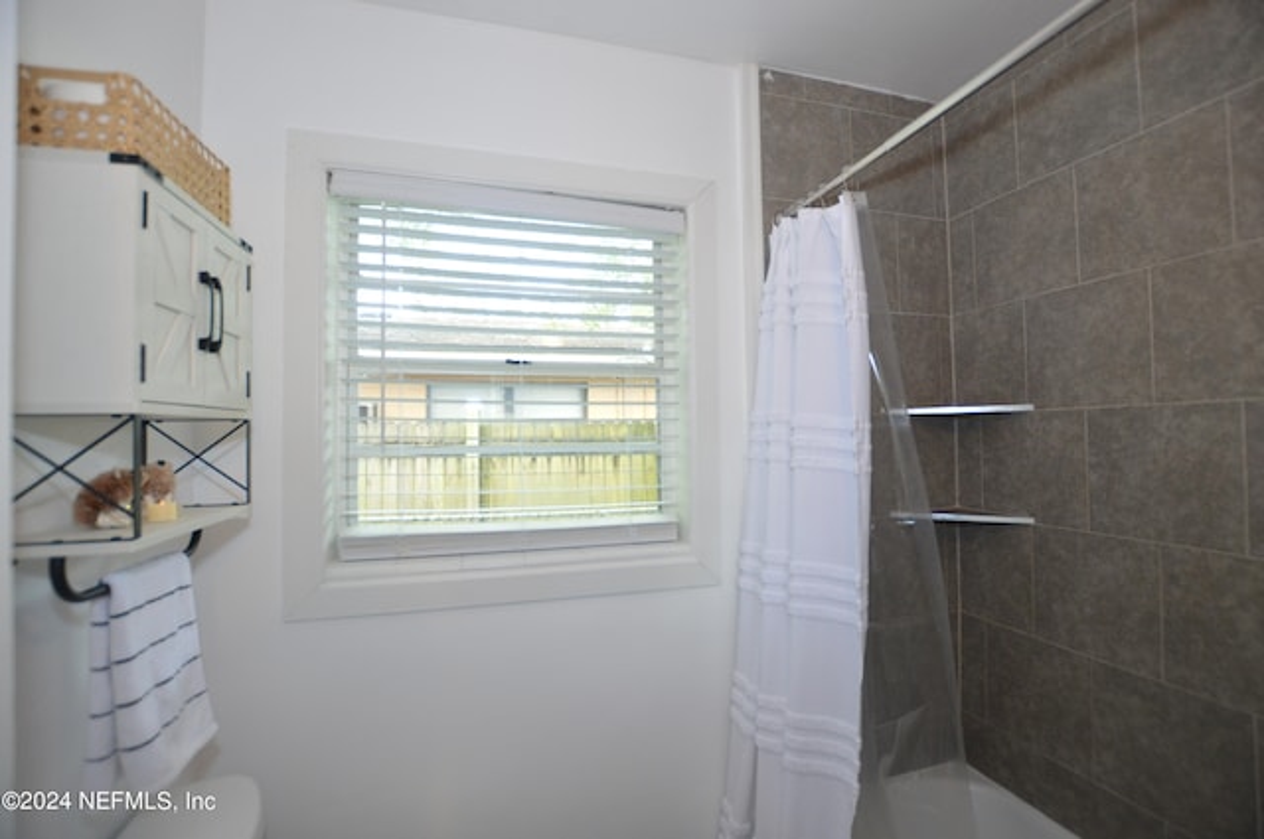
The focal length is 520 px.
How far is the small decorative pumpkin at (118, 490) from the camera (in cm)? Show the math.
Endpoints: (72, 507), (175, 486)
Actual size ≈ 15.6 cm
Size in the image = √((175 − 72)² + (507 − 486)²) = 105 px
Distance = focal length × actual size ÷ size in the image = 520 × 15.6 ÷ 105 = 77.3 cm
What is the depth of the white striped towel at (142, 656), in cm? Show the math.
Endpoints: (161, 556), (151, 790)
Actual size ≈ 36.1 cm
Size in the image = √((161 − 151)² + (790 − 556)²) = 234 px
Distance = focal length × actual size ÷ size in the image = 520 × 36.1 ÷ 234 = 80.2 cm
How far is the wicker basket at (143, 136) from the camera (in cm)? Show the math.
Endpoints: (17, 89), (230, 170)
Actual size ≈ 31.8 cm
Size in the image = √((230 − 17)² + (170 − 89)²) = 228 px
Distance = focal length × actual size ÷ size in the image = 520 × 31.8 ÷ 228 = 72.5 cm
